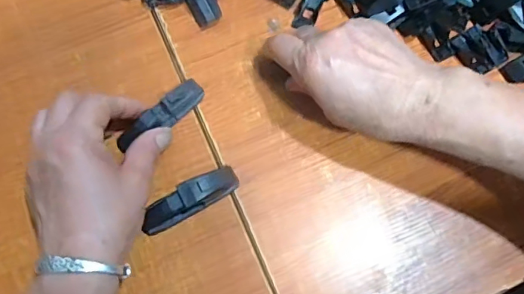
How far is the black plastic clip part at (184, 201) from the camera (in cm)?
35.0
